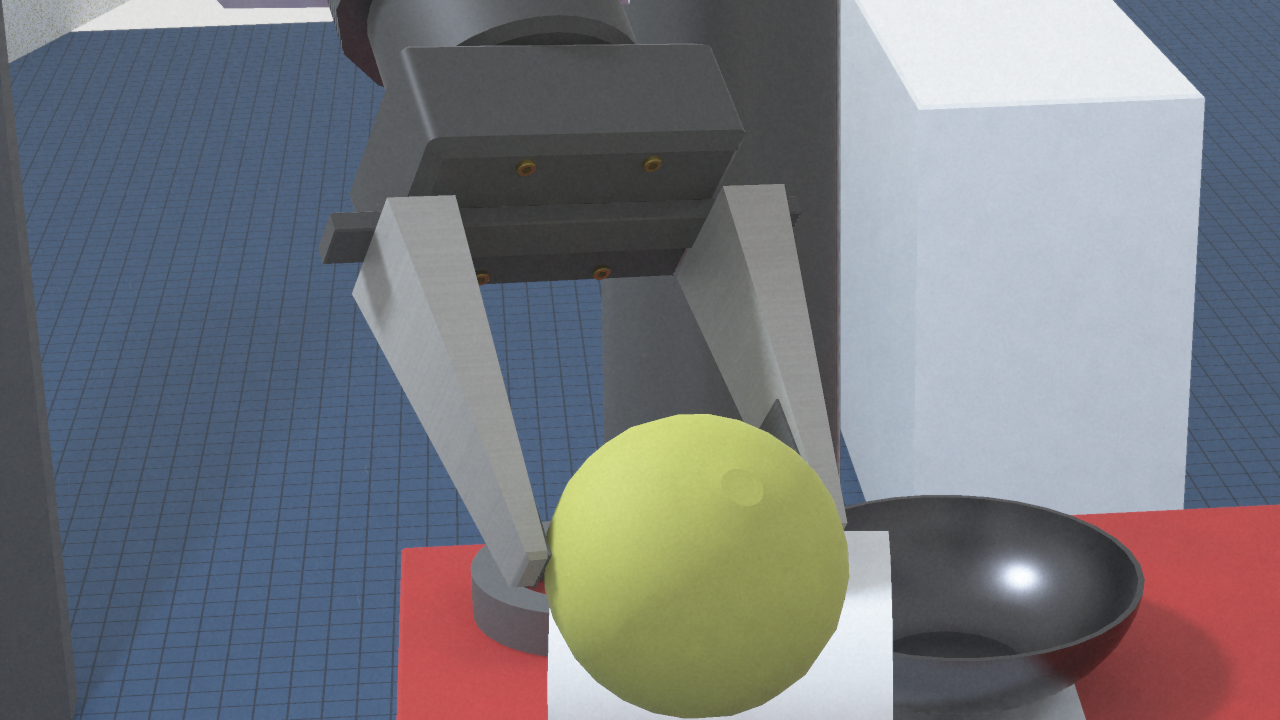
Question: please estimate depth for the surface at column 2, row 269
A) 2.78 m
B) 1.73 m
C) 1.08 m
D) 0.67 m
Answer: A

Question: Compute the depth of the bowl at column 997, row 599 in camera coordinates.
A) 0.75 m
B) 1.38 m
Answer: B

Question: Depth-wise, which is further back, the surface at column 286, row 283 or the surface at column 1023, row 713?
A) the surface at column 1023, row 713
B) the surface at column 286, row 283
Answer: B

Question: camera to the surface at column 116, row 155 distance pls
A) 1.37 m
B) 4.93 m
C) 2.60 m
Answer: B

Question: does the surface at column 295, row 357 sit further than 2 m away from the lens
A) Yes
B) No
Answer: A

Question: For this image, determine the depth of the surface at column 980, row 542.
A) 0.67 m
B) 1.39 m
Answer: B

Question: how far away is the bowl at column 997, row 599 from the surface at column 116, row 155
A) 1.90 m
B) 3.75 m
Answer: B

Question: At what distance from the camera does the surface at column 371, row 616 appear?
A) 5.57 m
B) 3.19 m
C) 1.83 m
Answer: B

